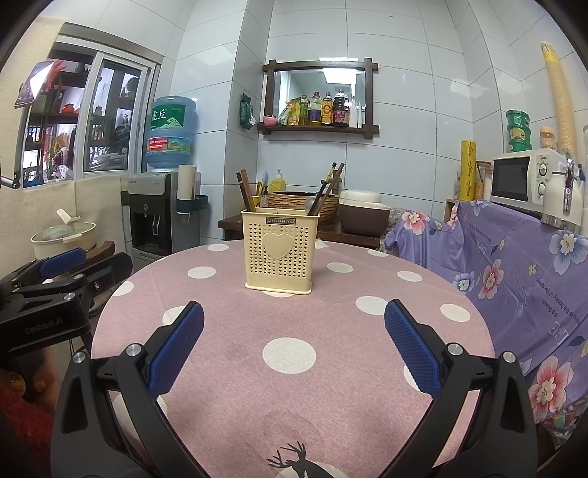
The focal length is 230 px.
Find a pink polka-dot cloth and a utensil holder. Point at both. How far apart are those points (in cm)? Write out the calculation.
Pink polka-dot cloth: pixel (276, 370), depth ≈ 23.8 cm
Utensil holder: pixel (280, 238), depth ≈ 40.8 cm
Gap across the image ≈ 16.0 cm
Depth gap = 40.8 - 23.8 = 17.0 cm
Straight-line distance = √(gap across the image² + depth gap²) = √(16.0² + 17.0²) = 23.3 cm
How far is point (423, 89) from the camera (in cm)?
106.5
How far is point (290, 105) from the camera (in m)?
1.253
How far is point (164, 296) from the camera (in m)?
0.373
